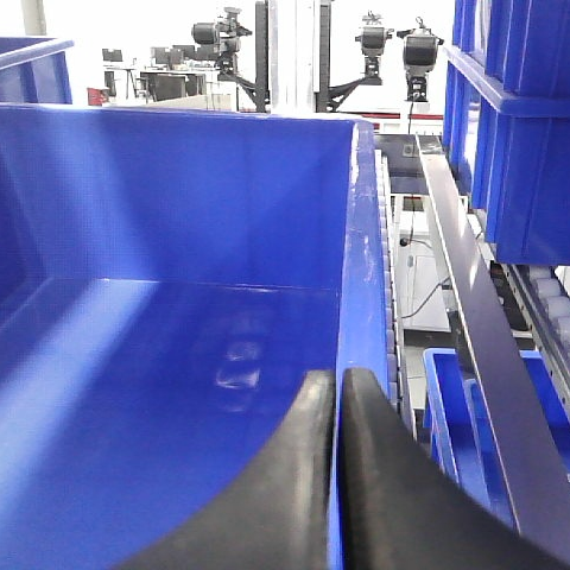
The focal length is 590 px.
Laterally, the steel rail near (472, 321) lies away from the gripper tips by 11 centimeters to the right.
Measured against the claw, the blue bin near (365, 310) lies right.
Along where the gripper points, the separation between its tips and the blue bin near (365, 310) is 11 centimeters.
Only counting the approach direction, the steel rail near (472, 321) is forward of the fingertip plane by 34 centimeters.
